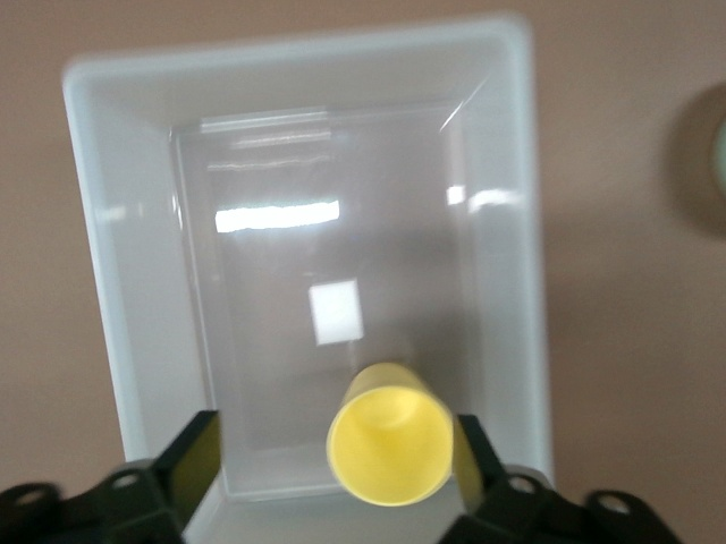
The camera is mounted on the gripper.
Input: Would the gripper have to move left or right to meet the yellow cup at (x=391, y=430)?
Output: My answer: right.
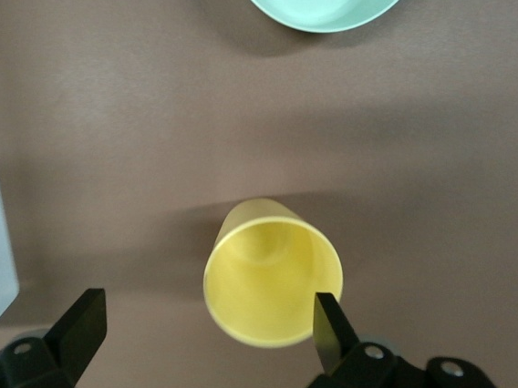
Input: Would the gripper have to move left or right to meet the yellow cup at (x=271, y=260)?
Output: My answer: right.
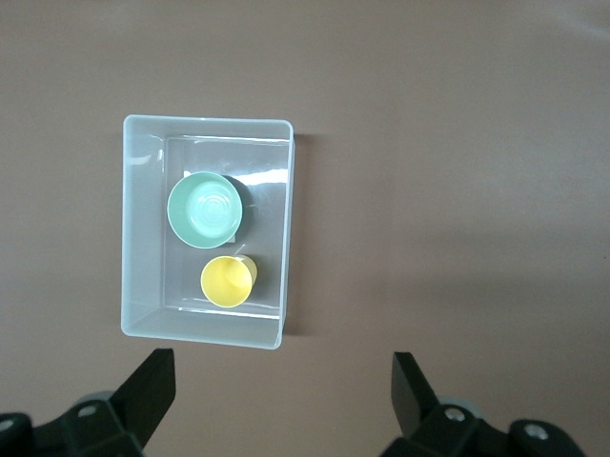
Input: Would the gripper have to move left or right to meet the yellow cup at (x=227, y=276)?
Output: My answer: left.
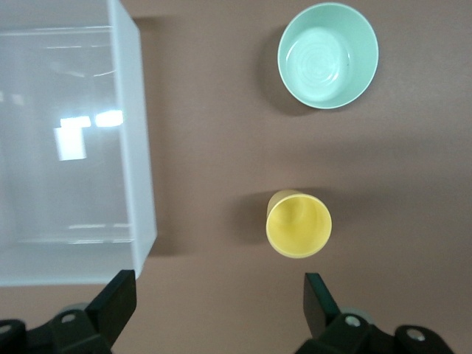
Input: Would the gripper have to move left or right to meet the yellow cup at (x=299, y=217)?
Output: My answer: right.
